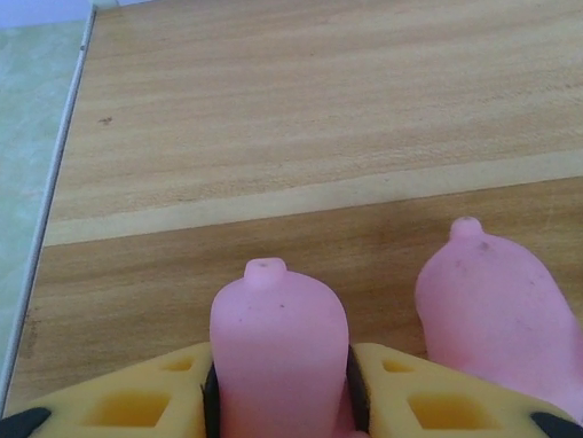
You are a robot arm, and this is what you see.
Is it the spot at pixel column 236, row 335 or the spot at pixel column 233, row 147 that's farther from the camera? The spot at pixel column 233, row 147.
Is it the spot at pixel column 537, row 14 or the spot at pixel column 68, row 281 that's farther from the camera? The spot at pixel column 537, row 14.
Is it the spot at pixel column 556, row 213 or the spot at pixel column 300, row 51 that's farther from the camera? The spot at pixel column 300, row 51.
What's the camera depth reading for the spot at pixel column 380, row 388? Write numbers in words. Three inches.
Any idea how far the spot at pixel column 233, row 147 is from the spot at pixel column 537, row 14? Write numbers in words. Five inches.
